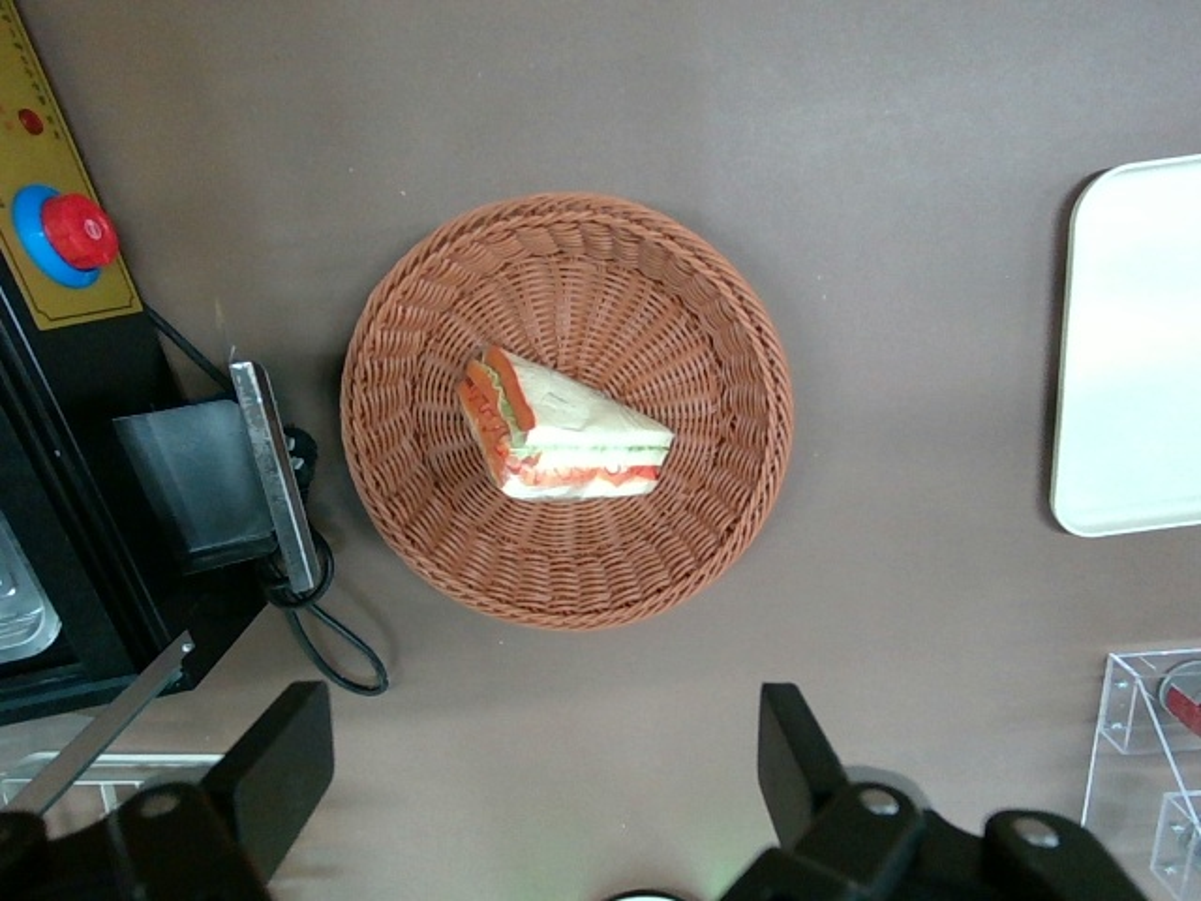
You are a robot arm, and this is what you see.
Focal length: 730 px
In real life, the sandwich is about 141 millimetres long.
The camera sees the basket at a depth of 520 millimetres.
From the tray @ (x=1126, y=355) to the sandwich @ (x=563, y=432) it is 411 millimetres.
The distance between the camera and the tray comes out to 512 millimetres.
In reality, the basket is 293 millimetres wide.
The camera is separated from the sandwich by 408 millimetres.
